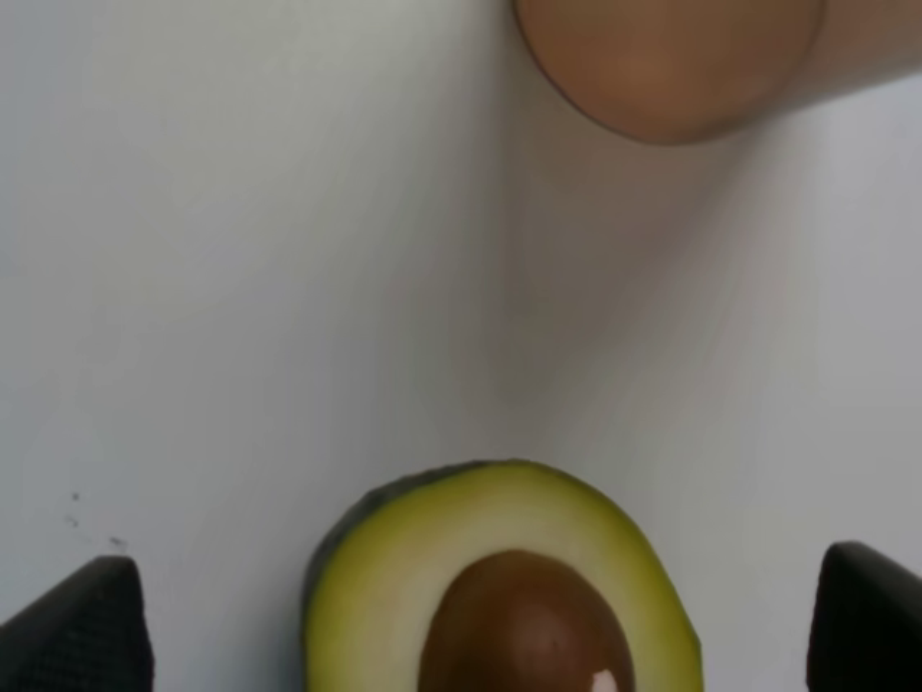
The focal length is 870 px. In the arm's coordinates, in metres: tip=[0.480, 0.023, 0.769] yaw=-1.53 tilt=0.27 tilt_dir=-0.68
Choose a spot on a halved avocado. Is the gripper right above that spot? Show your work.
Halved avocado: pixel (504, 578)
Spot straight below the gripper: (480, 552)
Error right in the picture ≈ 0.003 m
Error up in the picture ≈ -0.003 m
Picture right, in the arm's axes = (cos(yaw), sin(yaw)) = (cos(-1.53), sin(-1.53)) = (0.041, -0.999)
Picture up, in the arm's axes = (-sin(yaw), cos(yaw)) = (0.999, 0.041)
Move = error right * picture right + error up * picture up = 0.003 * (0.041, -0.999) + (-0.003) * (0.999, 0.041) = (-0.003, -0.003) m
New position = tip + move = (0.480, 0.023) + (-0.003, -0.003) = (0.477, 0.020) m
Distance to move = sqrt((-0.003)^2 + (-0.003)^2) = 0.004 m
Lined up (within 0.02 m)? 0.004 < 0.02, so yes
